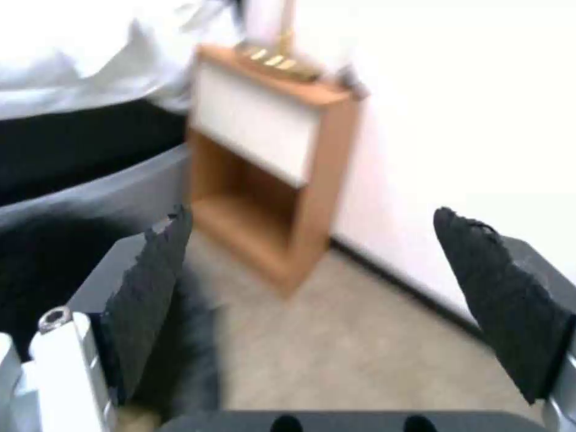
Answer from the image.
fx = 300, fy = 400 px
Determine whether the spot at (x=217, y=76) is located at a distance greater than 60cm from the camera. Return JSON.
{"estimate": true}
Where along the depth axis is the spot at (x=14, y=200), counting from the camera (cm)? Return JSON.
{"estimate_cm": 58.8}
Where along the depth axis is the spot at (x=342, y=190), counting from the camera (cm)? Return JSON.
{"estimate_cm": 104.0}
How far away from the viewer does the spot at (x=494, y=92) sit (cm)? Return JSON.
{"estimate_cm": 77.2}
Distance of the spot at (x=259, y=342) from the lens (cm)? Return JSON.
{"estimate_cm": 74.2}
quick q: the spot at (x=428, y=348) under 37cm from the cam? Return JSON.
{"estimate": false}
